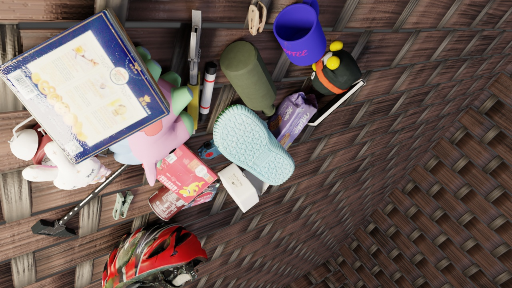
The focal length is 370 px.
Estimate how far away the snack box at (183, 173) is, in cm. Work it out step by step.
Edges: (163, 158), (200, 193)
Real size ~ 10.6 cm
Size in the image = sqrt((200 - 163)**2 + (193 - 158)**2) = 51 px
Distance from the camera = focal length * real size / size in the image = 370 * 10.6 / 51 = 76.9 cm
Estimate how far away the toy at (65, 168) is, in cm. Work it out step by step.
Edges: (22, 174), (111, 171)
Real size ~ 13.2 cm
Size in the image = sqrt((111 - 22)**2 + (174 - 171)**2) = 89 px
Distance from the camera = focal length * real size / size in the image = 370 * 13.2 / 89 = 54.9 cm
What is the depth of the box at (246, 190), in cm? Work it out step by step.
Edges: (230, 164), (258, 202)
Real size ~ 12.4 cm
Size in the image = sqrt((258 - 230)**2 + (202 - 164)**2) = 47 px
Distance from the camera = focal length * real size / size in the image = 370 * 12.4 / 47 = 97.6 cm
